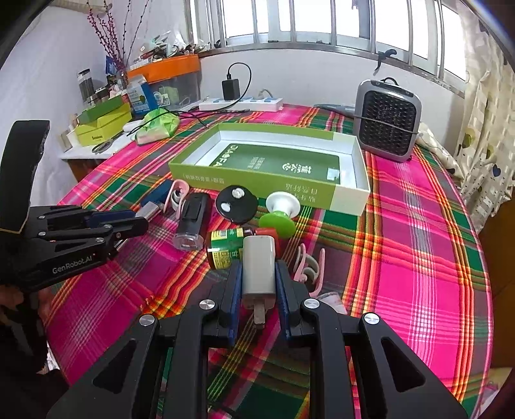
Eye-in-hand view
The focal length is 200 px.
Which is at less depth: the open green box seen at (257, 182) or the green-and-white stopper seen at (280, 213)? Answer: The green-and-white stopper, it seems.
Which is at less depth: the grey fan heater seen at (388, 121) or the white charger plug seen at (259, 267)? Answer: The white charger plug, it seems.
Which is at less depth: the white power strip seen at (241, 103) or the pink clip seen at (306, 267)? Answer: The pink clip, it seems.
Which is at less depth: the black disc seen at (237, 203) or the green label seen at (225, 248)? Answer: The green label, it seems.
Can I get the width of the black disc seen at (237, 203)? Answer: Close to 0.043m.
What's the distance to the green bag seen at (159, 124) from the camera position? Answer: I'd estimate 0.377m.
